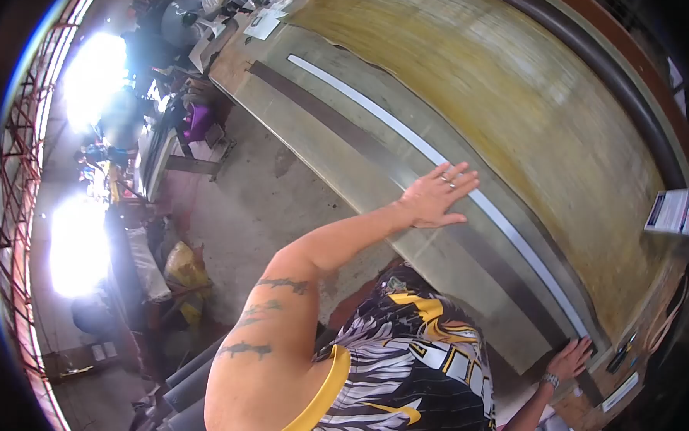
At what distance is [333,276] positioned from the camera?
1536 millimetres

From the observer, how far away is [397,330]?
33.9 cm

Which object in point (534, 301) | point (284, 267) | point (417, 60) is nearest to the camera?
point (284, 267)

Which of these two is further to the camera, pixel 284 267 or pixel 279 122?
pixel 279 122

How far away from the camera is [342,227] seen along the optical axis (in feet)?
1.297

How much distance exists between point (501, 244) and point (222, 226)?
216.9 centimetres

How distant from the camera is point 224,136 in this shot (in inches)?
75.18

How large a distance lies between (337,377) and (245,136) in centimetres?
199.7

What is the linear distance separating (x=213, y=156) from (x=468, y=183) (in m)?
2.234

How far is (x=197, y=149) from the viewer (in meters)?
2.268

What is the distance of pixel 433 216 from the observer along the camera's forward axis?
0.452 metres

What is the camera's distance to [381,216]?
16.79 inches

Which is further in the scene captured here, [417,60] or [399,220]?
[417,60]

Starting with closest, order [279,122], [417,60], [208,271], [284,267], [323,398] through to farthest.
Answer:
[323,398] → [284,267] → [417,60] → [279,122] → [208,271]

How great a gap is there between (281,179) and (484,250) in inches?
56.59

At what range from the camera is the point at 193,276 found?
77.61 inches

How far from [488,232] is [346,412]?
17.24 inches

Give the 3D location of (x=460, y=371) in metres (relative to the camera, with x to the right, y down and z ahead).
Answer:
(0.137, 0.184, 0.213)

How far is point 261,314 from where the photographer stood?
23.3 cm

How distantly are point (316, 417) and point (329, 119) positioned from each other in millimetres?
595

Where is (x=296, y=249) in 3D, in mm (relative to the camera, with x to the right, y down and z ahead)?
(-74, 51, 356)

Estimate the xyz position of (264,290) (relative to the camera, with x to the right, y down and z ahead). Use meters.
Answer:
(-0.102, 0.093, 0.278)

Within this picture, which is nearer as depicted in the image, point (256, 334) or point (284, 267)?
point (256, 334)
